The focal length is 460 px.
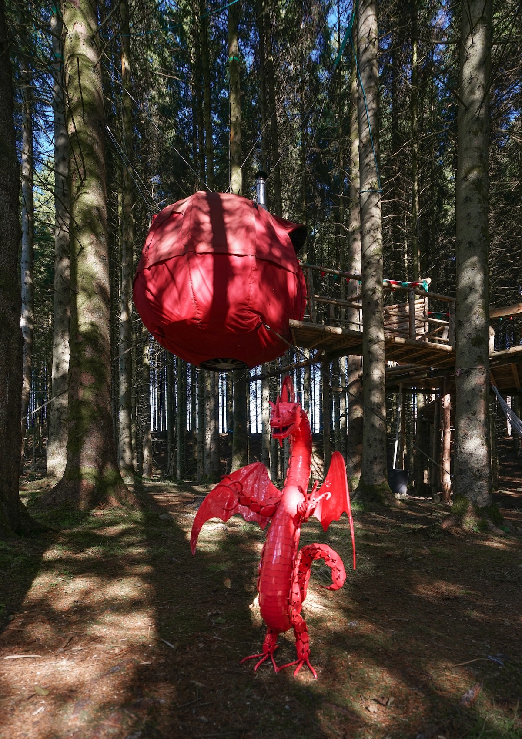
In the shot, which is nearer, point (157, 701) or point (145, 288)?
point (157, 701)

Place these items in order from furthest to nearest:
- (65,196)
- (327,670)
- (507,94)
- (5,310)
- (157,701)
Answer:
1. (507,94)
2. (65,196)
3. (5,310)
4. (327,670)
5. (157,701)

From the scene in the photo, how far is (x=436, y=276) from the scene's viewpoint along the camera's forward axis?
20891 millimetres

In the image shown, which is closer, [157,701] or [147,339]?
[157,701]

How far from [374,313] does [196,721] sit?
23.5ft

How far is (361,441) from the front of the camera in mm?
10422

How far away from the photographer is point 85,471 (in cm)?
564

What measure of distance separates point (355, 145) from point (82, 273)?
337 inches

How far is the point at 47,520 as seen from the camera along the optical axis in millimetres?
5062

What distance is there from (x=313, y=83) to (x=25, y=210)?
32.5 ft

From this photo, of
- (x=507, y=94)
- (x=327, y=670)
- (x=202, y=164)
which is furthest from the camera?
(x=202, y=164)

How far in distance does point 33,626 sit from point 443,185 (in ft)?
65.6

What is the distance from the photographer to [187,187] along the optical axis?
15.9m

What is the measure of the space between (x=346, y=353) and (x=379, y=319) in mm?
1444

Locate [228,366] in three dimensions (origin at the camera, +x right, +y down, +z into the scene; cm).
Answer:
(-28, -3, 392)

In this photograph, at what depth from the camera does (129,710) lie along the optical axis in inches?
87.7

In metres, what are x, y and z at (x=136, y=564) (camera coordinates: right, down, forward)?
(-1.17, 1.84, 4.30)

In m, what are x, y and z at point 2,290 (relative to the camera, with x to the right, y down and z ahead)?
(-2.34, -0.72, 4.15)

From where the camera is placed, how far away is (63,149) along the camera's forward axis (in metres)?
8.94

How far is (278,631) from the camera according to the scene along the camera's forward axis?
271 cm

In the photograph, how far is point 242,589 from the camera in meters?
3.89

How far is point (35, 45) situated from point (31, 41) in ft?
2.24

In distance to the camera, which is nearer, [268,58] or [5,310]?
[5,310]
